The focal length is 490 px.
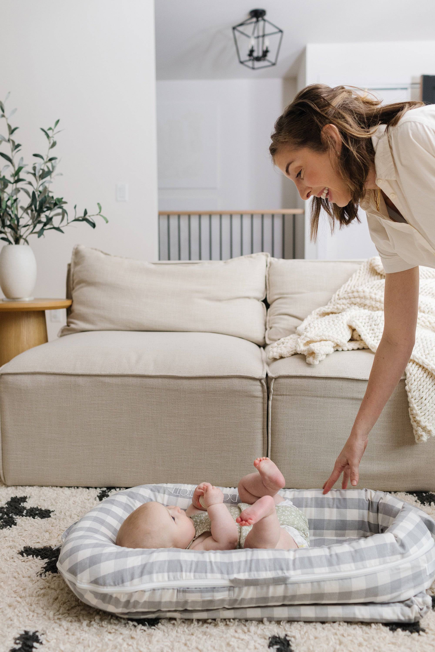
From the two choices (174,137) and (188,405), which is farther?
(174,137)

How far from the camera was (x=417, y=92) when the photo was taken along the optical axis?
15.1ft

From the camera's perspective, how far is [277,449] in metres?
1.47

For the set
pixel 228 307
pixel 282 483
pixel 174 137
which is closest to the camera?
pixel 282 483

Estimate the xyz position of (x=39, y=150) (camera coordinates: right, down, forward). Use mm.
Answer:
(-1178, -1160, 3229)

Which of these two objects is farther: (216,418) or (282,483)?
(216,418)

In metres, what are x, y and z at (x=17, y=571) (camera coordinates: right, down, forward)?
(-0.43, 0.53, 1.06)

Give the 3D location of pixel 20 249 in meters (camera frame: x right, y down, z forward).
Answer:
(-0.92, -0.36, 2.28)

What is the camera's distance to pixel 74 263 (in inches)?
85.5

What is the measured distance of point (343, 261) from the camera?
6.86ft

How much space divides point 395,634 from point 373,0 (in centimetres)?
439

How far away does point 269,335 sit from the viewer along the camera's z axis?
6.35ft

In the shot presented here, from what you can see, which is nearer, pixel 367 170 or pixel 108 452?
pixel 367 170

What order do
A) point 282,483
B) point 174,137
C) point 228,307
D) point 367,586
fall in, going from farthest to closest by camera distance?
1. point 174,137
2. point 228,307
3. point 282,483
4. point 367,586

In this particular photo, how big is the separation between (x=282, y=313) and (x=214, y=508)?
3.47ft

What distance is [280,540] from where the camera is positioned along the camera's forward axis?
1015 mm

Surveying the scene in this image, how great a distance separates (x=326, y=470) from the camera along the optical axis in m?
1.46

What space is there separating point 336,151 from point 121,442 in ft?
3.42

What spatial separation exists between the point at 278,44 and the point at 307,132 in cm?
425

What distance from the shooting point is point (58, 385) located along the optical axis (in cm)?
150

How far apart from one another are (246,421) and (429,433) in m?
0.52

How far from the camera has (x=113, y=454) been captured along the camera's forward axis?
1.50m

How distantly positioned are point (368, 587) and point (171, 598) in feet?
1.15
